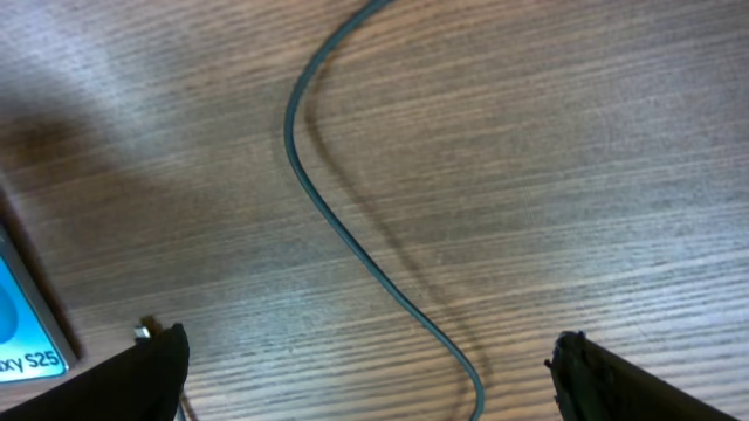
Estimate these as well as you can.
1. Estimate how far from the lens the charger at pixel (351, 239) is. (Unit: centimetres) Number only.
16.2
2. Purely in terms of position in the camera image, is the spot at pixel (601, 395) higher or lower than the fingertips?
lower
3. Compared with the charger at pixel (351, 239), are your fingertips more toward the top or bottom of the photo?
bottom
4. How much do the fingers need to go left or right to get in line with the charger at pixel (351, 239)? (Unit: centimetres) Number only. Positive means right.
-0.8
